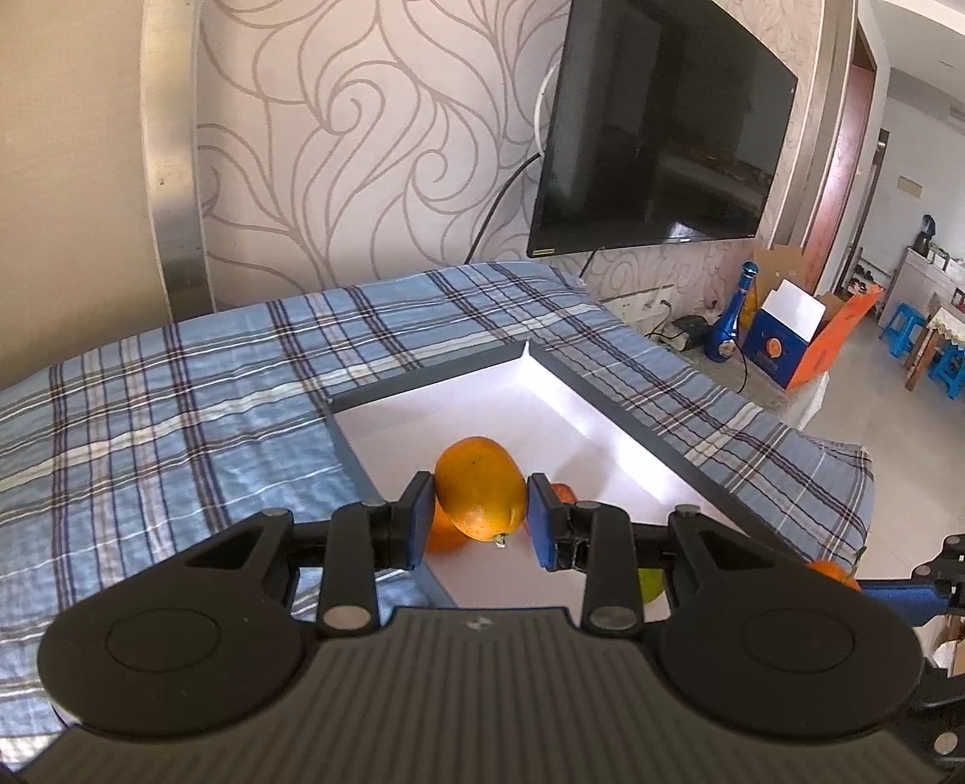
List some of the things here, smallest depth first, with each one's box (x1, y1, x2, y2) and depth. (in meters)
1. black flat-screen television: [528, 0, 797, 257]; 0.654 m
2. blue and orange box: [742, 286, 884, 391]; 1.106 m
3. blue bottle: [704, 261, 759, 362]; 1.154 m
4. brown cardboard box: [754, 245, 808, 303]; 1.262 m

